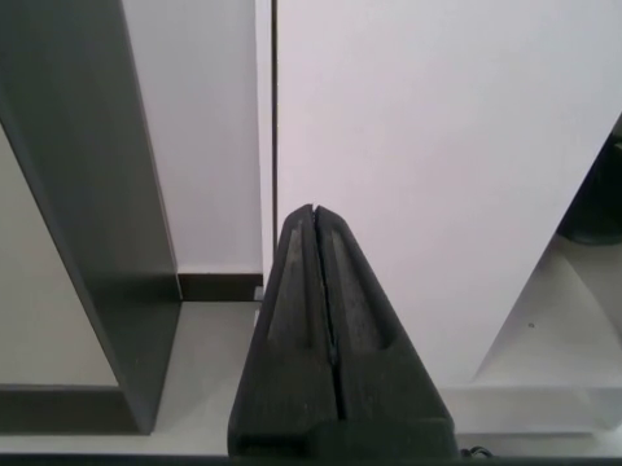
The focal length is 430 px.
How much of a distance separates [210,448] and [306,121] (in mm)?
480

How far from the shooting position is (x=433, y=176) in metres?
0.303

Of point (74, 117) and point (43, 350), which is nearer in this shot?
point (74, 117)

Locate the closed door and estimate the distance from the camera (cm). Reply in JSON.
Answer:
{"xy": [450, 155], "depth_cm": 29.3}

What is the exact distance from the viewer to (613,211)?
0.427 metres

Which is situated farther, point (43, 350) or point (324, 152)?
point (43, 350)

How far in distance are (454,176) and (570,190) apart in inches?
3.56

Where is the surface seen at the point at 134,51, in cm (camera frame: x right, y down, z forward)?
(-19.8, -20.3, 47.1)

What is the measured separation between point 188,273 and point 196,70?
33.6cm

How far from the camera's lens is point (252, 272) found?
2.307ft

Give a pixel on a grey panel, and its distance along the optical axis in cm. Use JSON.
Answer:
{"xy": [74, 194], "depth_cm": 34.1}

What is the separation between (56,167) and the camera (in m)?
0.312

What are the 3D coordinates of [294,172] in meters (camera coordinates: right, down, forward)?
(-0.011, -0.040, 0.291)

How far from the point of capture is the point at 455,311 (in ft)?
1.331

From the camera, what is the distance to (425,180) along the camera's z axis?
305 millimetres

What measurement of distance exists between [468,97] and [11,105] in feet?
0.922

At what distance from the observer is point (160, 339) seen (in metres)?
0.598

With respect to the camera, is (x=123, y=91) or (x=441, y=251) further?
(x=123, y=91)

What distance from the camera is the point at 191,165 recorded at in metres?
0.569
